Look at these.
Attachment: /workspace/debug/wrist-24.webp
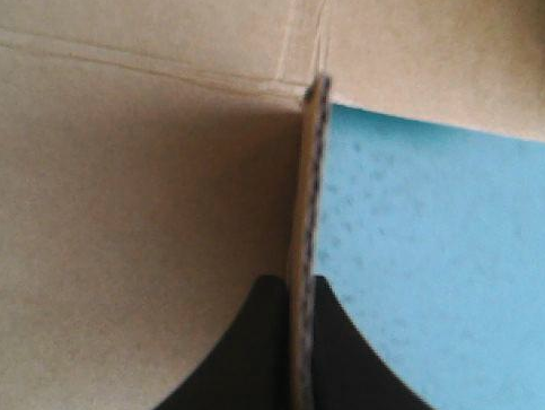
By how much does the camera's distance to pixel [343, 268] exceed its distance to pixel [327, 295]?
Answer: About 3.8 inches
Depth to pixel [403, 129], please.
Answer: About 8.0 inches
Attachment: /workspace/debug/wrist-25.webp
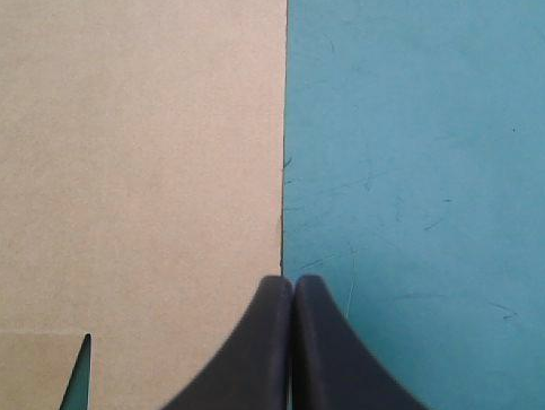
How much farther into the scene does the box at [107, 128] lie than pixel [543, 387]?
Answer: About 1.8 inches
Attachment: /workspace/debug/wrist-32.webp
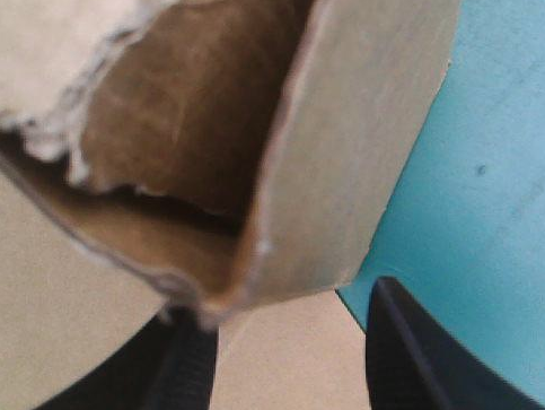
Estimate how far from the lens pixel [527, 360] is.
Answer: About 8.7 inches
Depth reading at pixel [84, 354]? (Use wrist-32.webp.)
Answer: About 10.7 inches
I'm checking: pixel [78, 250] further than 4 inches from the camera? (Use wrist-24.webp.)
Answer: Yes
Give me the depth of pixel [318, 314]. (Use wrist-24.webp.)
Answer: About 3.9 inches
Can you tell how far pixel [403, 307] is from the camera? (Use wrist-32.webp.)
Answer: About 4.1 inches
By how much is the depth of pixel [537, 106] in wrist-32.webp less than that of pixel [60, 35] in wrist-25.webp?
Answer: 4.3 inches
